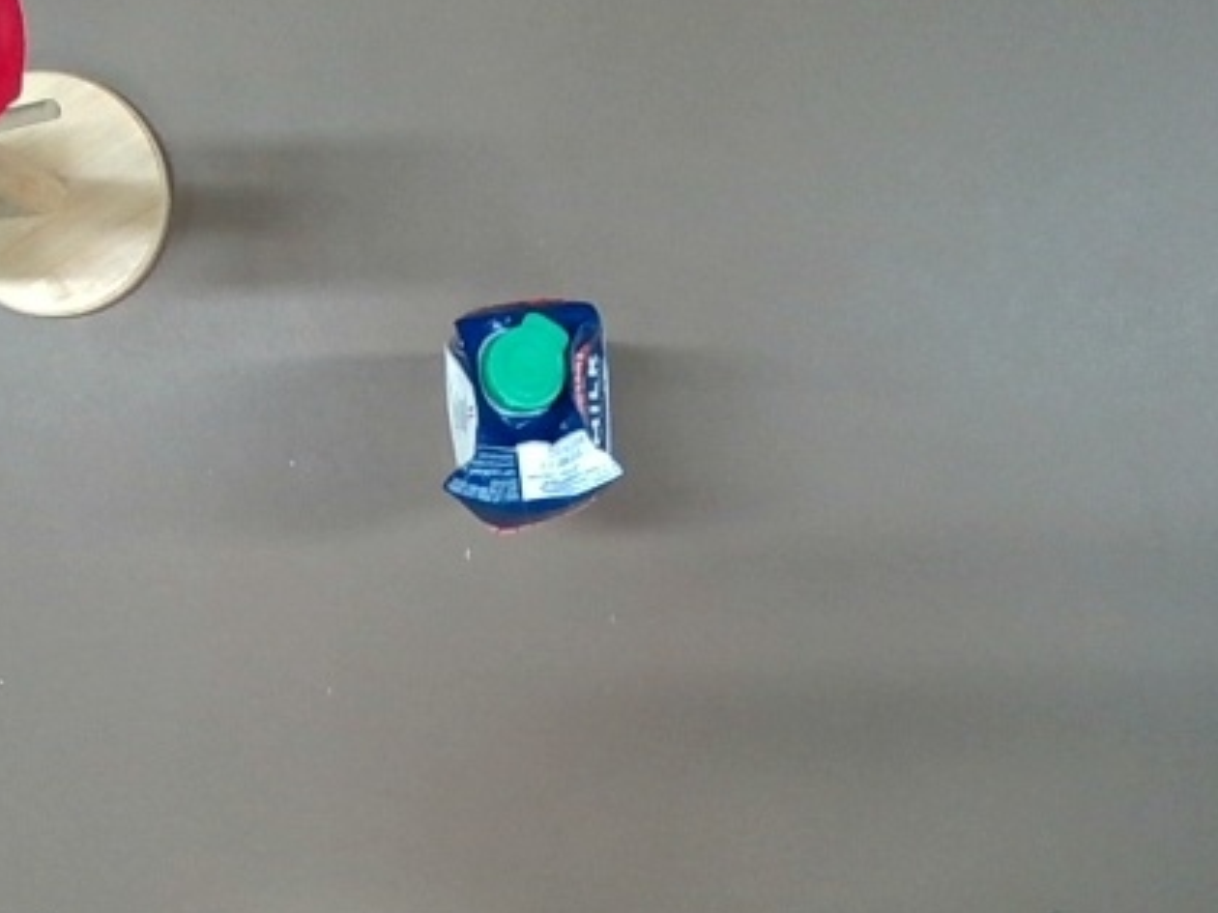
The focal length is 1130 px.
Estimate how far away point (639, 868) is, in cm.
64.2
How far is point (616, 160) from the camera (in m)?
0.585
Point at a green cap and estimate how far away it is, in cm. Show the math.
Pixel: (526, 355)
Endpoints: (523, 320), (523, 415)
Apparent span = 415 − 320 = 95 px
True span ≈ 3.5 cm
Distance = focal length × true span ÷ apparent span = 1130 × 3.5 ÷ 95 = 41.6 cm
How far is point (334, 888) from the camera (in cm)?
64.7
